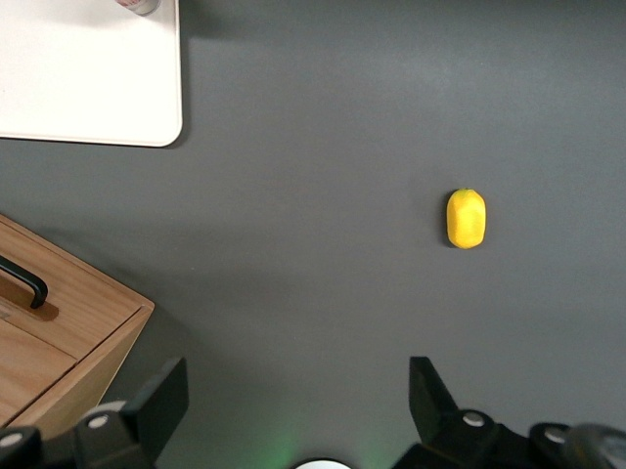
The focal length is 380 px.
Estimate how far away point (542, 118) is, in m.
0.496
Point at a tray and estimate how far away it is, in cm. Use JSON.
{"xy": [118, 88], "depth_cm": 49.4}
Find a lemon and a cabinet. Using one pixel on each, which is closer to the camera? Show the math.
Lemon: at (467, 218), depth ≈ 48.7 cm
Cabinet: at (68, 333), depth ≈ 43.5 cm
Comparison: 43.5 < 48.7
Closer: cabinet
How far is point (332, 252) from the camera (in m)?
0.550
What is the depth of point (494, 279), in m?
0.557
